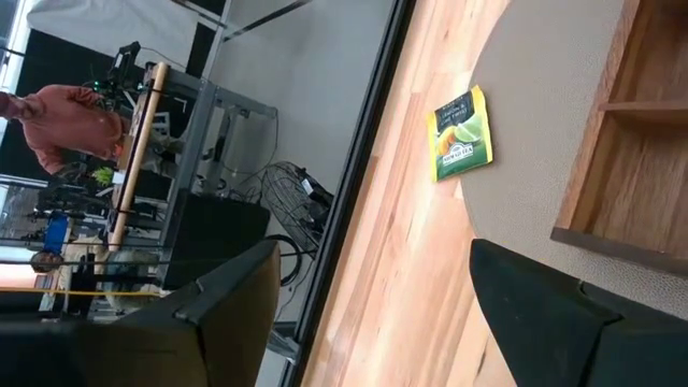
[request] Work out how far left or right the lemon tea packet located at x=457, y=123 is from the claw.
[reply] Right 0.093 metres
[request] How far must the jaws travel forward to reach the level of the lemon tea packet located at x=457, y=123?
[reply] Roughly 0.233 metres
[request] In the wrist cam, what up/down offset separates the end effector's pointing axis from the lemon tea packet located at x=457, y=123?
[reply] Up 0.009 metres
